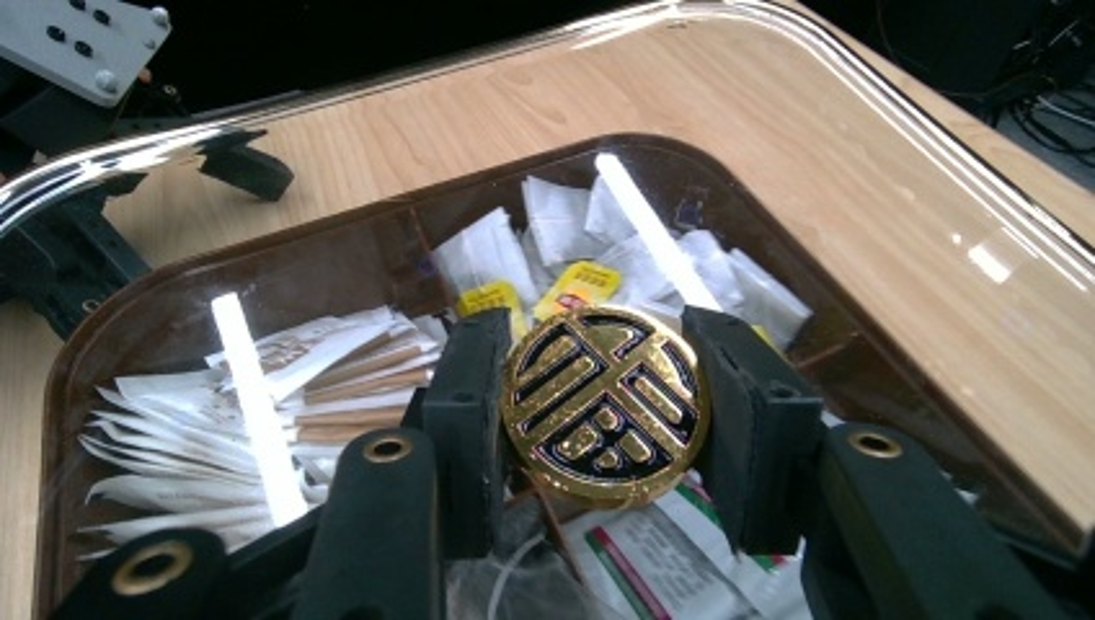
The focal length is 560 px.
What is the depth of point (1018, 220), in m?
0.309
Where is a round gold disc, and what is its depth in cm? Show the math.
Position in the image: (603, 391)
Endpoints: (577, 311), (630, 503)
Apparent span = √((630 − 577)² + (503 − 311)²) = 199 px
True span ≈ 3.2 cm
Depth = focal length × true span / apparent span = 560 × 3.2 / 199 = 9.0 cm
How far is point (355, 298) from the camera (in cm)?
24.7
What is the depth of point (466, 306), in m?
0.225
